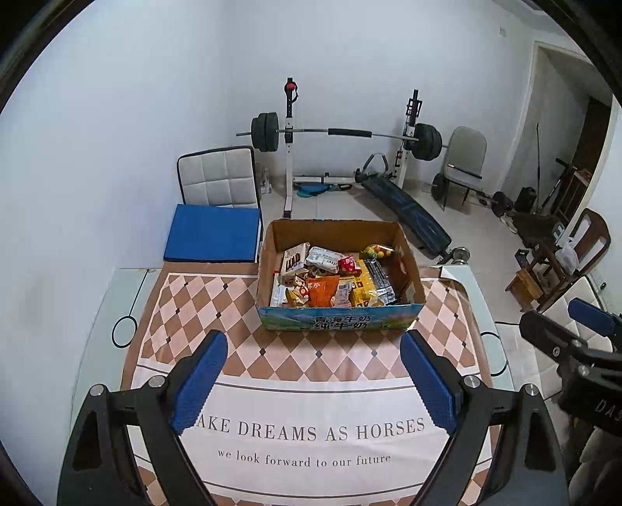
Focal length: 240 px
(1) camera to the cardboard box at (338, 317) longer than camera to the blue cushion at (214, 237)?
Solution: no
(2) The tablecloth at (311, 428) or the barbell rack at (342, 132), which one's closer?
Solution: the tablecloth
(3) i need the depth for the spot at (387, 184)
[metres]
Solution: 1.92 m
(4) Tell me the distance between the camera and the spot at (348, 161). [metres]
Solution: 2.01 m
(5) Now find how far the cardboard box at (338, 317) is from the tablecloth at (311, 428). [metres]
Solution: 0.21 m
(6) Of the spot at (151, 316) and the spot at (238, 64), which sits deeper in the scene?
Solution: the spot at (238, 64)
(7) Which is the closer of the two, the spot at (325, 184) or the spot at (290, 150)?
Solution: the spot at (290, 150)
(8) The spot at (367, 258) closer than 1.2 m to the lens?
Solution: yes
